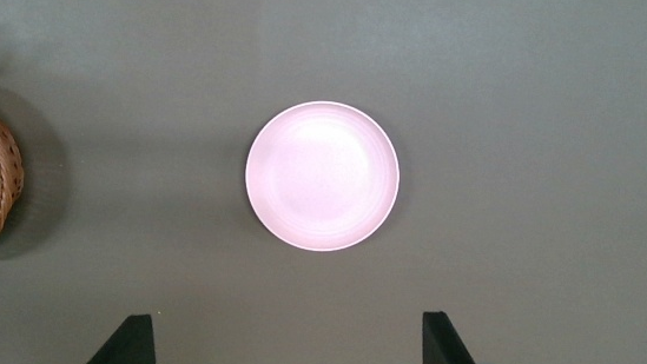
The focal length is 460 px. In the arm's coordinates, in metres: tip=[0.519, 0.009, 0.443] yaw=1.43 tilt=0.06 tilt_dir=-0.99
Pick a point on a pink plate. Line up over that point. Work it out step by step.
Pink plate: at (322, 172)
Where the gripper would land: (322, 150)
Offset right in the image: about 0.000 m
Offset up in the image: about -0.029 m
Image right, in the arm's axes = (cos(yaw), sin(yaw)) = (cos(1.43), sin(1.43)) = (0.140, 0.990)
Image up, in the arm's axes = (-sin(yaw), cos(yaw)) = (-0.990, 0.140)
Move = offset right * image right + offset up * image up = 0.000 * (0.140, 0.990) + (-0.029) * (-0.990, 0.140) = (0.029, -0.004) m
New position = tip + move = (0.519, 0.009) + (0.029, -0.004) = (0.548, 0.005) m
Distance to move = sqrt(0.029^2 + (-0.004)^2) = 0.029 m
Lined up before moving (within 0.02 m)? 0.029 >= 0.02, so no
